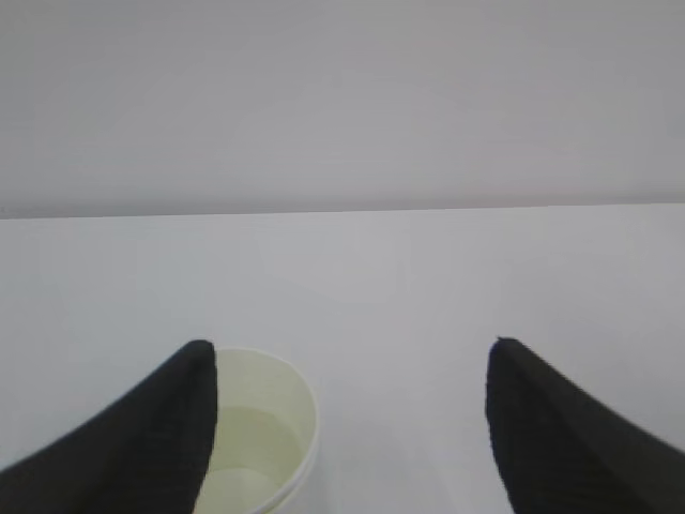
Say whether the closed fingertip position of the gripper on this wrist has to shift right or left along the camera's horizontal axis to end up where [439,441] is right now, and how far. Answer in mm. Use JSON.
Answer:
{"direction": "right", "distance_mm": 49}

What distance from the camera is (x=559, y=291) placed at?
404mm

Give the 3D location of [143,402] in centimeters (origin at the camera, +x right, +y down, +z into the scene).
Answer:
(-3.3, 2.7, 8.9)

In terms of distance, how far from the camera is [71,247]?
414mm

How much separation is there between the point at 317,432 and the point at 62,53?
35.2cm

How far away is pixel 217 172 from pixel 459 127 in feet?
0.727

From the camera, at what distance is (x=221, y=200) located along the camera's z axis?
1.596 feet

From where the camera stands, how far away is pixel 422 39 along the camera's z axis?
1.394ft

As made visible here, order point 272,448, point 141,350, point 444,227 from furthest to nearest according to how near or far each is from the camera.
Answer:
point 444,227 → point 141,350 → point 272,448

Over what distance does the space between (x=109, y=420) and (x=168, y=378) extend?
1.5 centimetres

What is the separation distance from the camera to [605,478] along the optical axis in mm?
70

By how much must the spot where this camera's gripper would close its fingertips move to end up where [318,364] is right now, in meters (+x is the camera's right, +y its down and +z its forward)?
(-0.017, 0.045, 0.204)

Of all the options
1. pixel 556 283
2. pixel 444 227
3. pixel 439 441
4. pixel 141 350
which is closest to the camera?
pixel 439 441

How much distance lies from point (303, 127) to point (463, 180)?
0.168m

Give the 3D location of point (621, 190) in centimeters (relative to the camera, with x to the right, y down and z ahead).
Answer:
(28.9, -5.1, 55.1)

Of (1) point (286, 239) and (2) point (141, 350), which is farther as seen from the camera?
(1) point (286, 239)

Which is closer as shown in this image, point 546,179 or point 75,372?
point 75,372

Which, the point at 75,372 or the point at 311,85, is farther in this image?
the point at 311,85

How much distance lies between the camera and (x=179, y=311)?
35.9 cm

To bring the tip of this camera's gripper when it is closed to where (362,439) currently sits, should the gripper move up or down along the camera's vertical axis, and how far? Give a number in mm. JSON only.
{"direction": "down", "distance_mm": 75}

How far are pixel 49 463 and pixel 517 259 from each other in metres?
0.411

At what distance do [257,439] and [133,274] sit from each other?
21.1 cm

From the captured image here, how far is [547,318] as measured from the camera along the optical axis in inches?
14.80

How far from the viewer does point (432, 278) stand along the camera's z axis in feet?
1.338

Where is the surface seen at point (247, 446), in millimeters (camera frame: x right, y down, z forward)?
(-41, 89, 227)

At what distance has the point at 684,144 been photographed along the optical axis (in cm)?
52.5

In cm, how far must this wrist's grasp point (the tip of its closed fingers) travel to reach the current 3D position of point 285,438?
10.9
